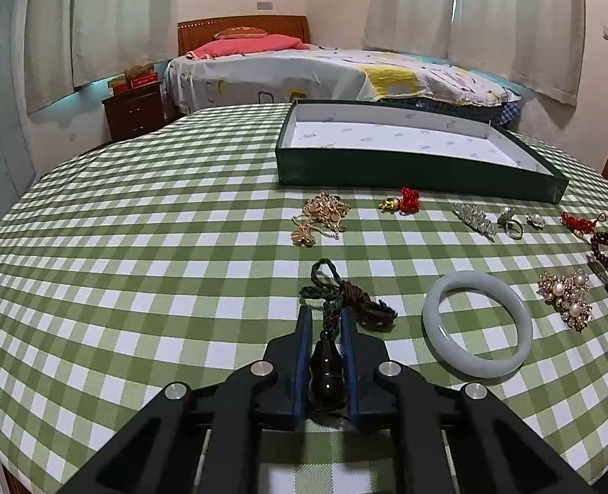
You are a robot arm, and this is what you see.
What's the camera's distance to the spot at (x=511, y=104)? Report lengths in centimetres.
112.1 centimetres from the camera.
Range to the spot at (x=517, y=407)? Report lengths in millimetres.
The depth is 88 millimetres.
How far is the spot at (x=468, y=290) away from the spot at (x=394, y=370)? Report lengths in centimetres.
I get 10.8 centimetres.
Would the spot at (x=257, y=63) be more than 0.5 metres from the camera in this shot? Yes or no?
yes
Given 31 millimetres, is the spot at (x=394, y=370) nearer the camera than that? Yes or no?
no
